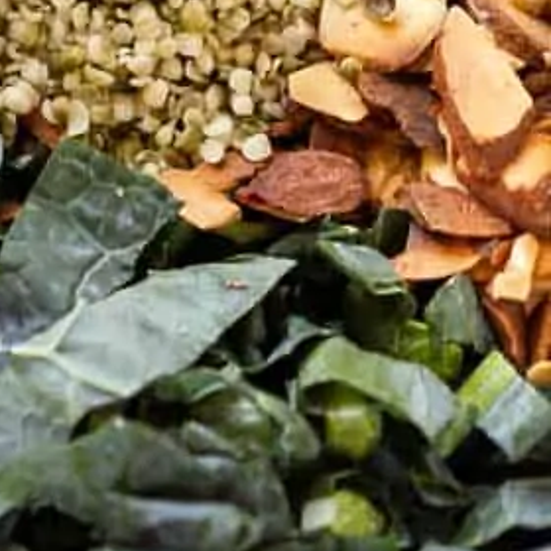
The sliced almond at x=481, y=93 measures 0.4in across.
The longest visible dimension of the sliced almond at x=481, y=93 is 0.7in.
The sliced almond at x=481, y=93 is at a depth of 19.6in.
